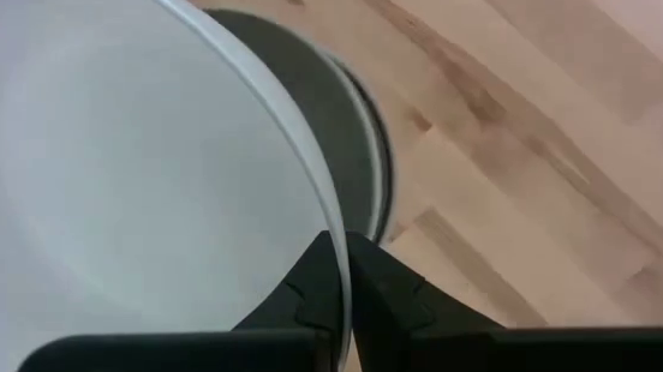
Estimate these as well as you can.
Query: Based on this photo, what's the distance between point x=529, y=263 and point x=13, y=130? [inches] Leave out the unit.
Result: 12.4
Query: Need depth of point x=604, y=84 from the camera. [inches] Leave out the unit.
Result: 10.8
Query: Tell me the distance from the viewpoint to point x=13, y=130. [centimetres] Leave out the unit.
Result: 13.1
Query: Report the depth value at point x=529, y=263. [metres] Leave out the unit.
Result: 0.294
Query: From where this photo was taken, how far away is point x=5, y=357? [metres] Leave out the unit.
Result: 0.138
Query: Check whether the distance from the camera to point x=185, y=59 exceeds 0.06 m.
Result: yes
